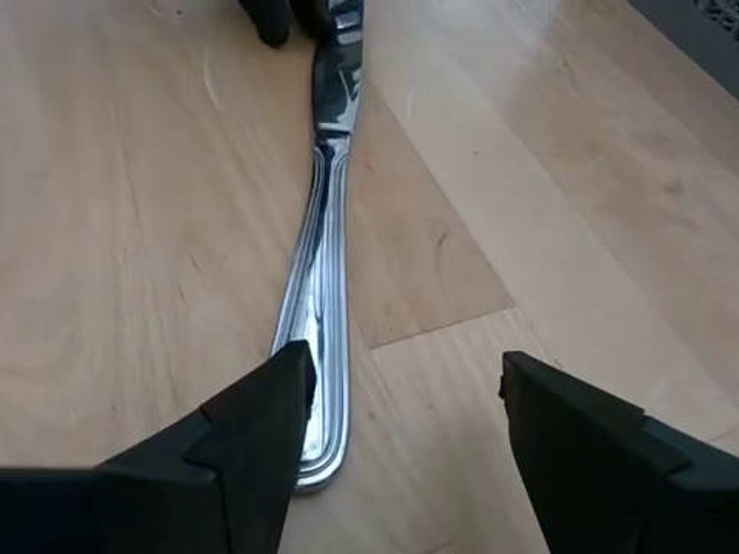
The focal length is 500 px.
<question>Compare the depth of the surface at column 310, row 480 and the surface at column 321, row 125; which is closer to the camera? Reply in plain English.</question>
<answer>From the camera's viewpoint, the closer of the surface at column 310, row 480 and the surface at column 321, row 125 is the surface at column 310, row 480.</answer>
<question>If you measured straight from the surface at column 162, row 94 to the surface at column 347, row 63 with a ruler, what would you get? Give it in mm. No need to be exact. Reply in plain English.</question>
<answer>Straight-line distance, the surface at column 162, row 94 to the surface at column 347, row 63: 71 millimeters.</answer>
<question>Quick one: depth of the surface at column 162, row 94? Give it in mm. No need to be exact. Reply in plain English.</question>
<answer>The z-distance from the camera to the surface at column 162, row 94 is 182 millimeters.</answer>
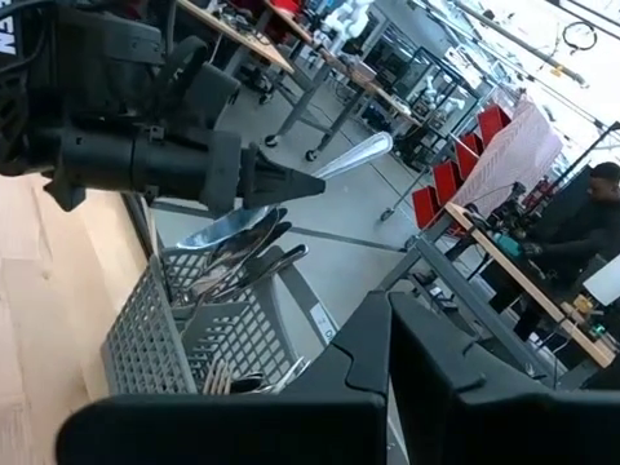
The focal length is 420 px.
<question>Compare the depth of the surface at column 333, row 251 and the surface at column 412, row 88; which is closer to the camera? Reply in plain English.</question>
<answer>From the camera's viewpoint, the closer of the surface at column 333, row 251 and the surface at column 412, row 88 is the surface at column 333, row 251.</answer>
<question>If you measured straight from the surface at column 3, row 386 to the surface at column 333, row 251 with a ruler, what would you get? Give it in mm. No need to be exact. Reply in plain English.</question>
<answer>Straight-line distance, the surface at column 3, row 386 to the surface at column 333, row 251: 2770 millimeters.</answer>
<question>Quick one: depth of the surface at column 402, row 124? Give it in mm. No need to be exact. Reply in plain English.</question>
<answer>The z-distance from the camera to the surface at column 402, row 124 is 5421 millimeters.</answer>
